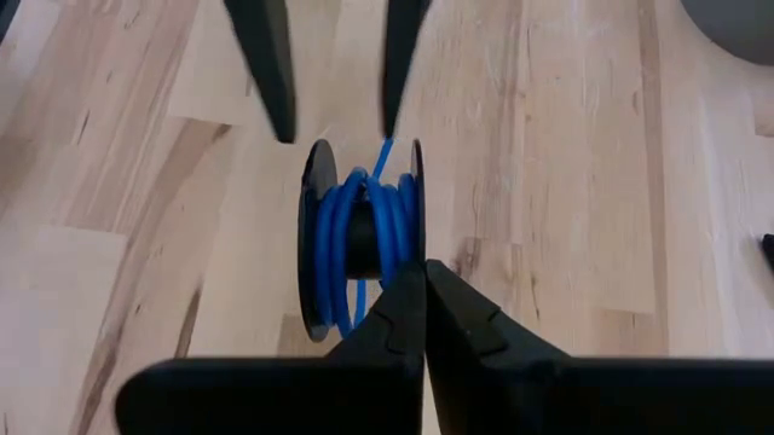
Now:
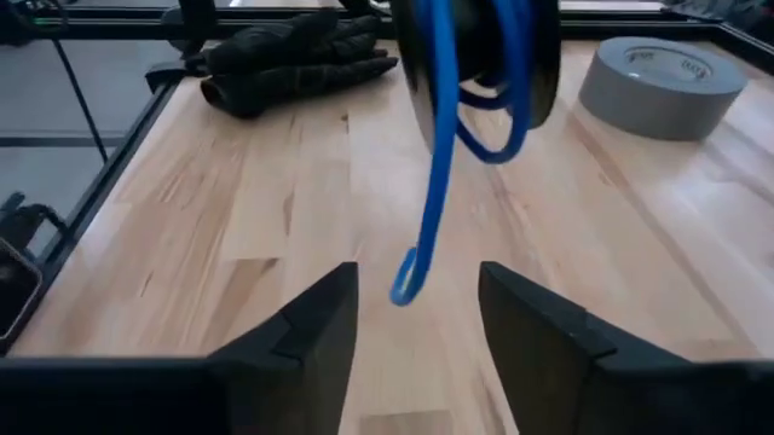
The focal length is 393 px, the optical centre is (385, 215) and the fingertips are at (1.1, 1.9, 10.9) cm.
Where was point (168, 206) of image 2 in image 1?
[108, 19]
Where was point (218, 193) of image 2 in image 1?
[170, 17]
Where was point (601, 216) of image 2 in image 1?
[606, 151]
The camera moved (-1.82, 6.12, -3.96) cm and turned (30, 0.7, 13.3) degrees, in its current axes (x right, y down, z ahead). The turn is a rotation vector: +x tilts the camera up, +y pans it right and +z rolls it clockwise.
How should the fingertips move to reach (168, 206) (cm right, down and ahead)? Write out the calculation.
In image 1: (108, 19)
Lens distortion: small
Corrected for the turn = (108, 19) rotated by (-30, -0.7, -13.3) degrees = (108, 300)
Parallax in y = 300 - 206 = 94 px
Pixels from centre = 300 - 215 = 85 px
Depth = (focal length * move down - pixels from centre * move ahead) / parallax = (393 * 6.12 - 85 * (-3.96)) / 94 = (2405.16 - (-336.6)) / 94 = 2741.76 / 94 = 29.2 cm
Right of the camera = (x - centre x) * depth / focal length = (168 - 385) * 29.2 / 393 = -16.1 cm
Down from the camera = (y - centre y) * depth / focal length = (206 - 215) * 29.2 / 393 = -0.7 cm
From the fingertips = (right, down, depth) - fingertips = (-16.1, -0.7, 29.2) - (1.1, 1.9, 10.9) = (-17.2, -2.6, 18.3) cm
Is that point where the fingertips would close? no
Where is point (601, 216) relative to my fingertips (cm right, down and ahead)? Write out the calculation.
In image 1: (606, 151)
Lens distortion: small
Corrected for the turn = (606, 151) rotated by (-30, -0.7, -13.3) degrees = (608, 310)
Parallax in y = 310 - 216 = 94 px
Pixels from centre = 310 - 215 = 95 px
Depth = (focal length * move down - pixels from centre * move ahead) / parallax = (393 * 6.12 - 95 * (-3.96)) / 94 = (2405.16 - (-376.2)) / 94 = 2781.36 / 94 = 29.6 cm
Right of the camera ~ 16.4 cm
Down from the camera ~ 0.1 cm
From the fingertips = (right, down, depth) - fingertips = (16.4, 0.1, 29.6) - (1.1, 1.9, 10.9) = (15.3, -1.8, 18.7) cm
Is that point where the fingertips would close? no
